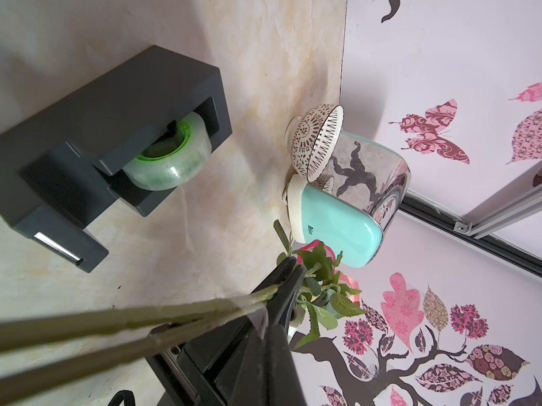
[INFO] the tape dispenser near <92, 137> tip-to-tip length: 11.2 centimetres
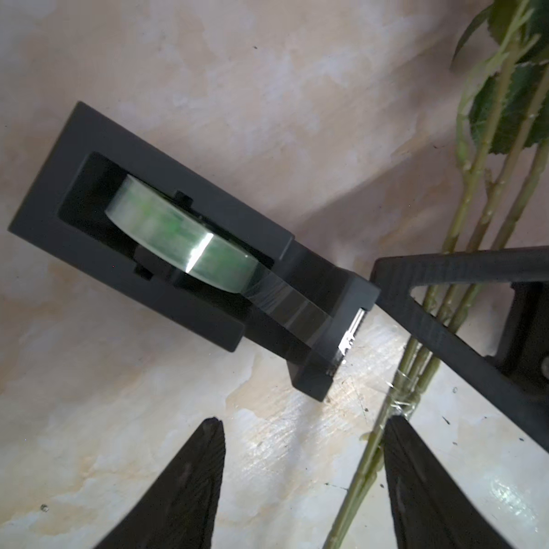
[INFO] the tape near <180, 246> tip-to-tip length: 7.6 centimetres
